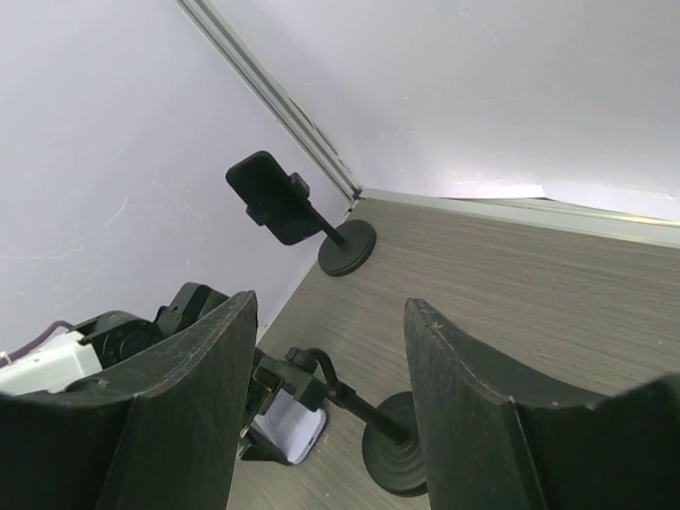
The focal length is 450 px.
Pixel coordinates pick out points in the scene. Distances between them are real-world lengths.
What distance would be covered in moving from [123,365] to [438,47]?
1.643 ft

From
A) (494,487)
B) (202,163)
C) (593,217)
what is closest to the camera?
(494,487)

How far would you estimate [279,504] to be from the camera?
1.816ft

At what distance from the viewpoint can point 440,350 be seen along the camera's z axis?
9.7 cm

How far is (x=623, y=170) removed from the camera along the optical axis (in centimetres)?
49.0

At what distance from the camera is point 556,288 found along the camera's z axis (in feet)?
1.677

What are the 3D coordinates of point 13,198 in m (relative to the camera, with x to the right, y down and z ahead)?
(-0.428, -0.075, 0.581)

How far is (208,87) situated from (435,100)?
0.361m

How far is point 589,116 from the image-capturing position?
17.92 inches

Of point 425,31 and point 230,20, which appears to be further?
point 230,20

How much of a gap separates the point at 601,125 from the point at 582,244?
0.138 meters

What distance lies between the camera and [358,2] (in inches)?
19.82

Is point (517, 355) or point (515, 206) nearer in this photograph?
point (517, 355)

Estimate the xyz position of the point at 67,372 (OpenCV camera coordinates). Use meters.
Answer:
(-0.244, 0.105, 0.397)

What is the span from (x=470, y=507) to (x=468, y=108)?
540 millimetres

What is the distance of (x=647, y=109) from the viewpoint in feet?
1.347

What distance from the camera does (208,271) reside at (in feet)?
2.524

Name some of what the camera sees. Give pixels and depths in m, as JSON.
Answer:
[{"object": "phone", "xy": [298, 434], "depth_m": 0.589}, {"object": "stand", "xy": [341, 398], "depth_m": 0.417}]
